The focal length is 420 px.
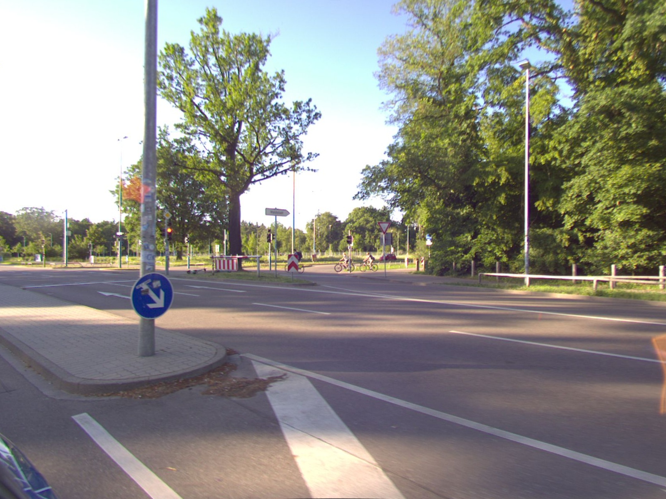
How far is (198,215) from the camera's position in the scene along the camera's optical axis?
7714cm

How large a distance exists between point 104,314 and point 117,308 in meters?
2.35

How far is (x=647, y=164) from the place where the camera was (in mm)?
16845

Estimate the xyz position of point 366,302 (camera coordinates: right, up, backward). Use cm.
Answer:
(98, -147, -1191)

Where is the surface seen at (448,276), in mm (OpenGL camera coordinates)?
(6803, -1560, -24351)

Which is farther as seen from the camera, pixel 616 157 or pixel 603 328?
pixel 616 157

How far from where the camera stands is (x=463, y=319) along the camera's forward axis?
8685 mm

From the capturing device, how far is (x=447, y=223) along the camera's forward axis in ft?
84.0

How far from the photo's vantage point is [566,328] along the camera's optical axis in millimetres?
7518

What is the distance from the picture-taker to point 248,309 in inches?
422

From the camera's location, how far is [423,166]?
71.8 feet

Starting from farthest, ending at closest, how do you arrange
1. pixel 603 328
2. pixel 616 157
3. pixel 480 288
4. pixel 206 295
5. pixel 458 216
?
pixel 458 216 → pixel 616 157 → pixel 480 288 → pixel 206 295 → pixel 603 328

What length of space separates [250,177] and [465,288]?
17028 mm

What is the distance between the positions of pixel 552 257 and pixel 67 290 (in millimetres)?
21523

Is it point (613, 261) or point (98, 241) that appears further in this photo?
point (98, 241)

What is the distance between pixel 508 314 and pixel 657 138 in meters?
14.3

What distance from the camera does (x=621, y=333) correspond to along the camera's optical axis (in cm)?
704

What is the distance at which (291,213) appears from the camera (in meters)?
20.4

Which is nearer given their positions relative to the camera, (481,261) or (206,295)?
(206,295)

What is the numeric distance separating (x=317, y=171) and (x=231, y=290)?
17.7 m

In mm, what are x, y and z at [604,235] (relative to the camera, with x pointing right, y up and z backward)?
(12384, 639, -18784)

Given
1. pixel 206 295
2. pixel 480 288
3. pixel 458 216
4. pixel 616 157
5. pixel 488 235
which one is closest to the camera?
pixel 206 295

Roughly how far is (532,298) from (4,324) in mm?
13924
